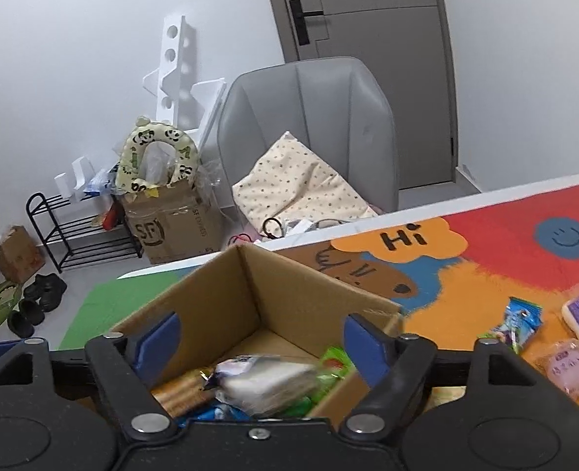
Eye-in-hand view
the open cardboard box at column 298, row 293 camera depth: 10.8 inches
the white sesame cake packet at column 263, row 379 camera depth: 9.2 inches
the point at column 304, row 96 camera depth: 38.0 inches
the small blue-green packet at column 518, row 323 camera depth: 10.2 inches
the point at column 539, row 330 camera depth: 10.8 inches
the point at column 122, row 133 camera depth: 69.9 inches
